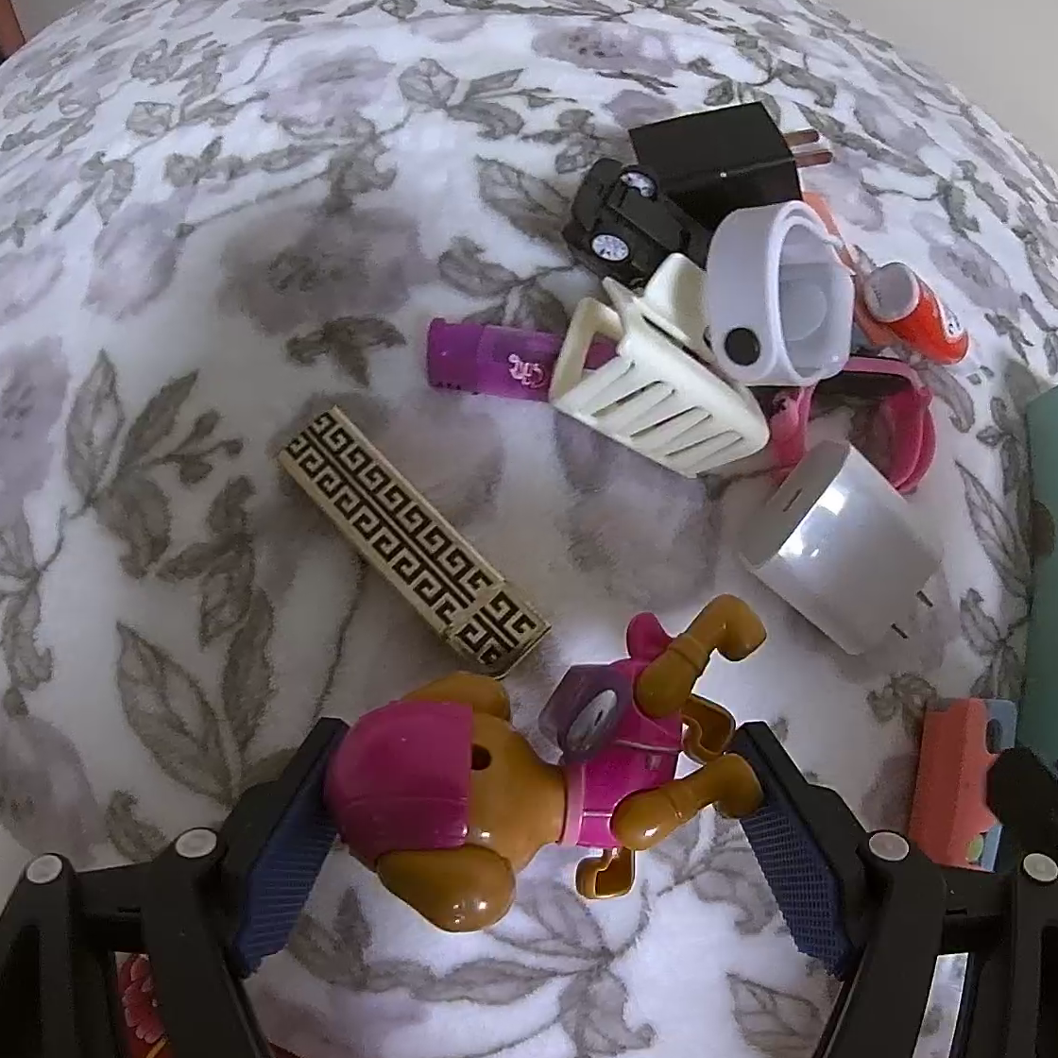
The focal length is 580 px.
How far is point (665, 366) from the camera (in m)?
0.120
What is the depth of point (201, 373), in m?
0.151
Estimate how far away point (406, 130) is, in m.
0.177
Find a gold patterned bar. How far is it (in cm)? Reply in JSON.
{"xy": [413, 537], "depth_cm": 13.4}
